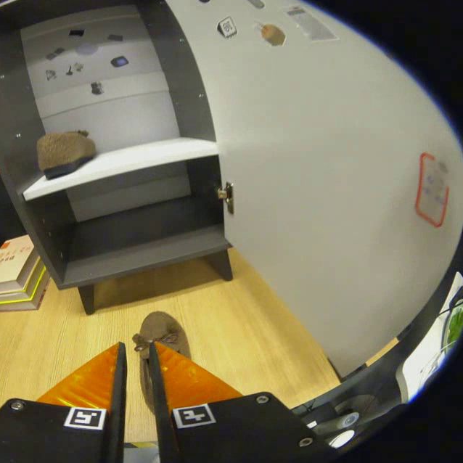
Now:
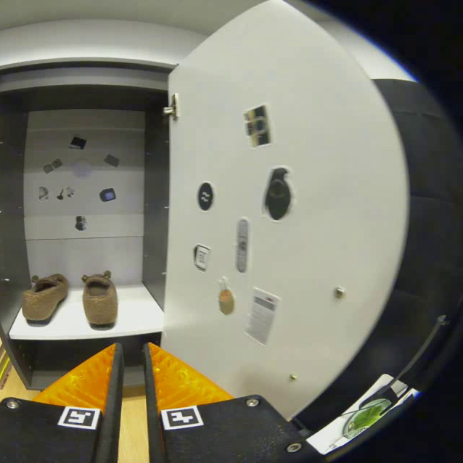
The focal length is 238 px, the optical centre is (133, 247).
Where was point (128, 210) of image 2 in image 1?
[146, 70]
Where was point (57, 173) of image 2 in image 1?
[61, 57]
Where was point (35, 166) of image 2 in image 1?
[38, 58]
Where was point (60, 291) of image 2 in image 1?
[84, 141]
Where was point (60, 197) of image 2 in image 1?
[69, 73]
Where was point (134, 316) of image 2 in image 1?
[184, 151]
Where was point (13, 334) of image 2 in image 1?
[30, 192]
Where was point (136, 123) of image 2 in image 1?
[129, 12]
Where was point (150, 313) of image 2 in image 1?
[198, 147]
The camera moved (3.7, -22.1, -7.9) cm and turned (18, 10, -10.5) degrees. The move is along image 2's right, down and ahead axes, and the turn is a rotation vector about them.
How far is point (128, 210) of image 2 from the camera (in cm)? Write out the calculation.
Same point in image 1: (146, 70)
Lens distortion: too large to triangulate
Depth ≈ 66.8 cm
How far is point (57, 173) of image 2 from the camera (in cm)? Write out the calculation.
Same point in image 1: (61, 57)
Lens distortion: too large to triangulate
Depth ≈ 61.1 cm
